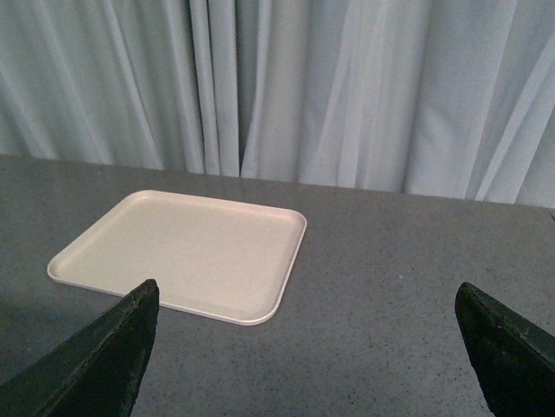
<question>I want to know how far the surface at (492,151) is from the surface at (505,382). Answer in centimetres.</question>
<answer>55.1 cm</answer>
<question>Does the gap between the lens and the surface at (189,227) exceed 90 cm? Answer yes or no.</question>
<answer>No</answer>
<question>Compare the surface at (54,246) with the surface at (505,382): which one is closer to the camera?</question>
<answer>The surface at (505,382)</answer>
<question>Can you tell me whether the surface at (417,374) or the surface at (317,110) is closer to the camera?</question>
<answer>The surface at (417,374)</answer>
<question>between the surface at (492,151) and the surface at (306,303) which is further from camera</question>
<answer>The surface at (492,151)</answer>
<question>Work out how far the surface at (54,246) is from the surface at (417,374). Answer in centimetres.</question>
<answer>50.1 cm</answer>
<question>The surface at (306,303) from the surface at (189,227), distance in centimetres?</question>
<answer>23.2 cm</answer>
